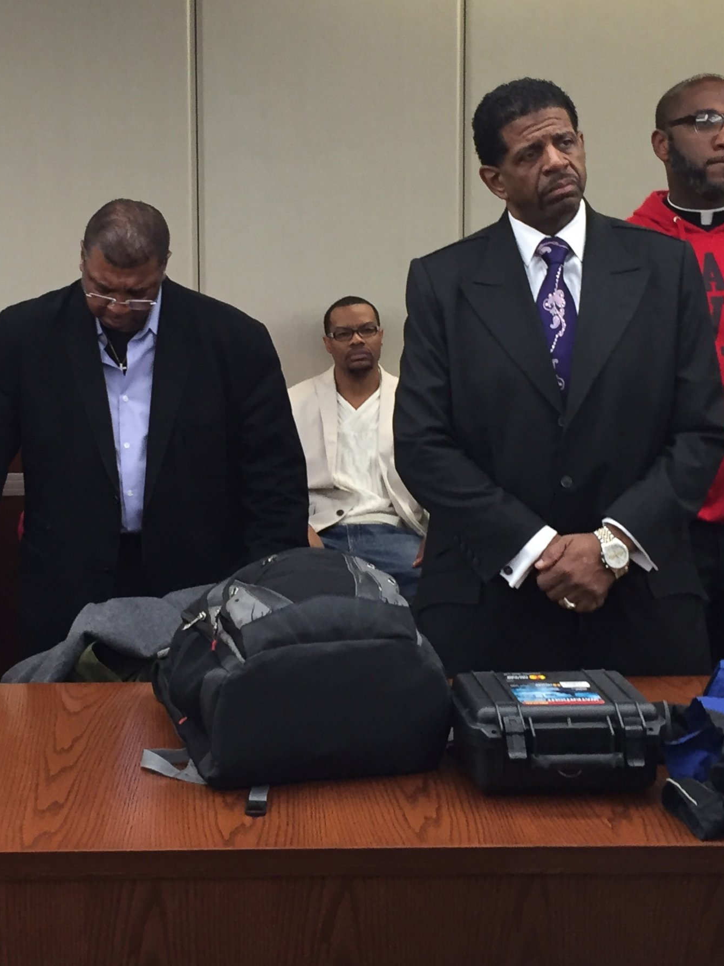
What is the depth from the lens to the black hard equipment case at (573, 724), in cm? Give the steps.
Opposite edges: (454, 733), (668, 729)
Actual size parallel to the image plane ≈ 24.9 cm
Size in the image = √((668 − 454)² + (733 − 729)²) = 214 px
Focal length ≈ 1240 px
Distance from the camera = focal length × actual size / size in the image = 1240 × 24.9 / 214 = 144.3 cm
